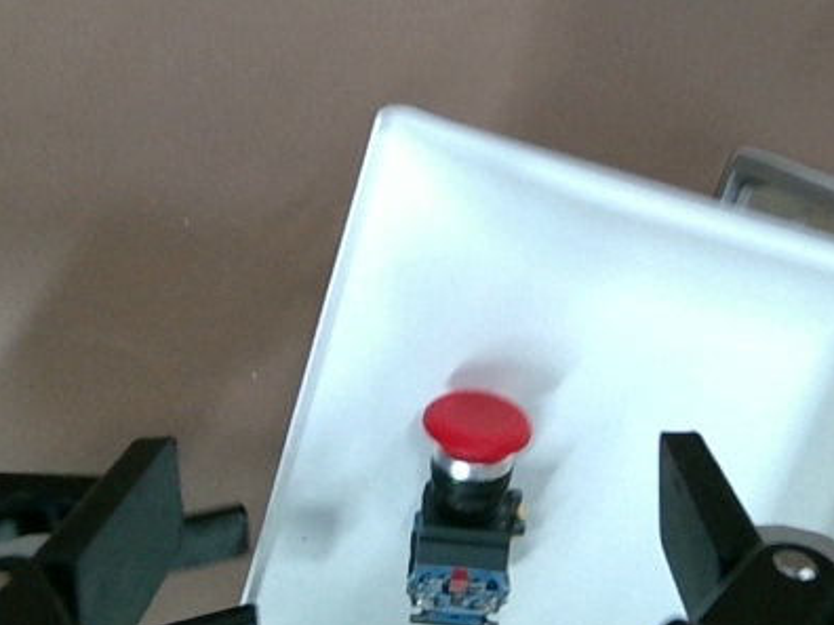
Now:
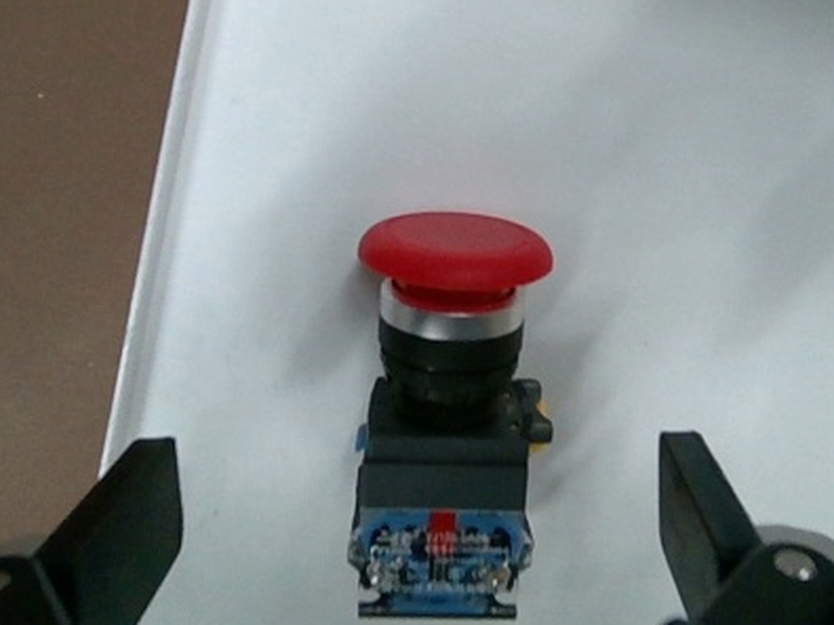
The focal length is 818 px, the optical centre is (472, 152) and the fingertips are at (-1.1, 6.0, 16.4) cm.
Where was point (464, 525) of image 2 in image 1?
[472, 577]
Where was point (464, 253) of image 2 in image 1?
[482, 430]
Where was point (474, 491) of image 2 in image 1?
[478, 559]
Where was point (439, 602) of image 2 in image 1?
[455, 618]
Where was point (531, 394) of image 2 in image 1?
[516, 500]
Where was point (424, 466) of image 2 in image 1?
[452, 544]
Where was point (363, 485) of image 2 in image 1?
[416, 550]
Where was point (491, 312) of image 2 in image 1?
[495, 463]
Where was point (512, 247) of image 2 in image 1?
[509, 428]
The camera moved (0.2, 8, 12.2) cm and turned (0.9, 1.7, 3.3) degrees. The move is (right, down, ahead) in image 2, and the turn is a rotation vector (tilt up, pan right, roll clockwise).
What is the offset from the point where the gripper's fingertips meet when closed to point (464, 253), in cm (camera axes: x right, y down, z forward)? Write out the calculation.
Match in image 1: (482, 430)
Lens distortion: small
Without the rotation = (482, 430) rotated by (-0.9, -1.7, -3.3) degrees = (474, 444)
Disparity in y = 444 - 253 = 191 px
Pixels from centre = 444 - 152 = 292 px
Depth = (focal length * move down - pixels from centre * move ahead) / disparity = (818 * 8 - 292 * 12.2) / 191 = (6544 - 3562.4) / 191 = 2981.6 / 191 = 15.6 cm
Right of the camera = (x - centre x) * depth / focal length = (464 - 472) * 15.6 / 818 = -0.2 cm
Down from the camera = (y - centre y) * depth / focal length = (253 - 152) * 15.6 / 818 = 1.9 cm
From the fingertips = (right, down, depth) - fingertips = (-0.2, 1.9, 15.6) - (-1.1, 6.0, 16.4) = (0.9, -4.1, -0.8) cm
Between the fingers? no
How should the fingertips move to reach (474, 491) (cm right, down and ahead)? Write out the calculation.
Match in image 1: (478, 559)
Lens distortion: small
Without the rotation = (478, 559) rotated by (-0.9, -1.7, -3.3) degrees = (478, 575)
Disparity in y = 575 - 491 = 84 px
Pixels from centre = 575 - 152 = 423 px
Depth = (focal length * move down - pixels from centre * move ahead) / disparity = (818 * 8 - 423 * 12.2) / 84 = (6544 - 5160.6) / 84 = 1383.4 / 84 = 16.5 cm
Right of the camera = (x - centre x) * depth / focal length = (474 - 472) * 16.5 / 818 = 0.0 cm
Down from the camera = (y - centre y) * depth / focal length = (491 - 152) * 16.5 / 818 = 6.8 cm
From the fingertips = (right, down, depth) - fingertips = (0.0, 6.8, 16.5) - (-1.1, 6.0, 16.4) = (1.1, 0.8, 0.1) cm
Between the fingers? yes
